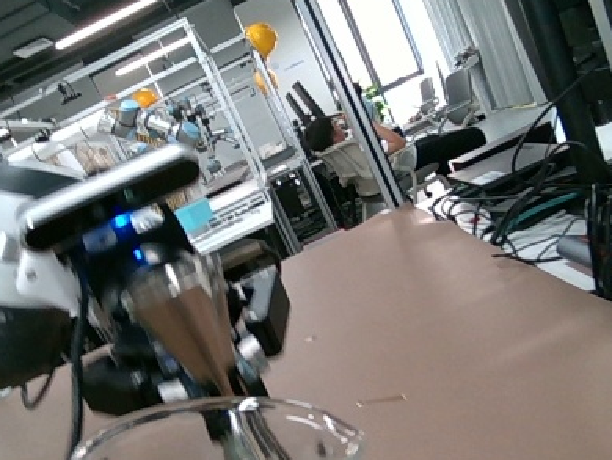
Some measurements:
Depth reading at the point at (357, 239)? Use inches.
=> 55.9 in
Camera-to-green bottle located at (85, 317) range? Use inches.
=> can't see any green bottle
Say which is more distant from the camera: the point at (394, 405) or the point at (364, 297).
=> the point at (364, 297)
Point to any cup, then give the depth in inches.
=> (178, 322), 11.6 in
